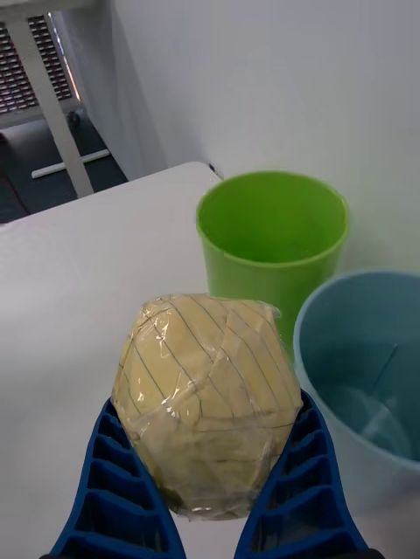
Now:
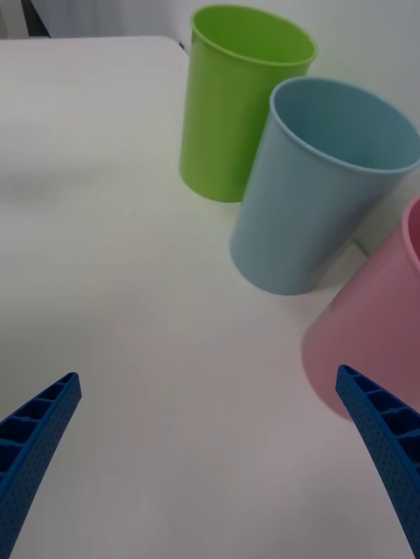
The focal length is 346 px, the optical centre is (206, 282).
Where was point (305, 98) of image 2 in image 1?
[345, 294]
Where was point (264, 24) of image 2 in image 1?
[284, 185]
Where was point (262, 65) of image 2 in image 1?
[284, 268]
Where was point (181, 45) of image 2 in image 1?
[211, 167]
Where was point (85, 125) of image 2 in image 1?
[119, 293]
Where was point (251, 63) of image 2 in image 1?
[269, 268]
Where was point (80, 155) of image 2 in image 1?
[115, 335]
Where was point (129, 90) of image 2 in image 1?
[161, 237]
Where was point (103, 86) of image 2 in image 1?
[136, 239]
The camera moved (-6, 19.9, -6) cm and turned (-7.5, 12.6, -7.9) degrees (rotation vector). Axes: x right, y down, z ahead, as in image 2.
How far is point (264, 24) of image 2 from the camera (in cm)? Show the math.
Same point in image 1: (284, 185)
Lens distortion: too large to triangulate
Depth ~ 48.4 cm
